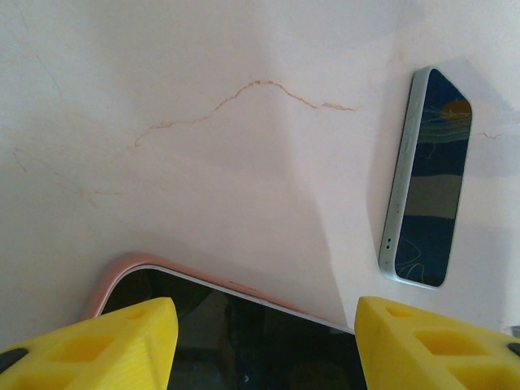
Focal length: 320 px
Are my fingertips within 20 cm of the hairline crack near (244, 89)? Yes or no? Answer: Yes
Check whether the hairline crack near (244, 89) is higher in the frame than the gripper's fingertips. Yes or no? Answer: Yes
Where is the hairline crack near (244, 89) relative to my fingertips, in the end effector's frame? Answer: Left by 1.0 cm / up by 5.2 cm / forward by 8.1 cm
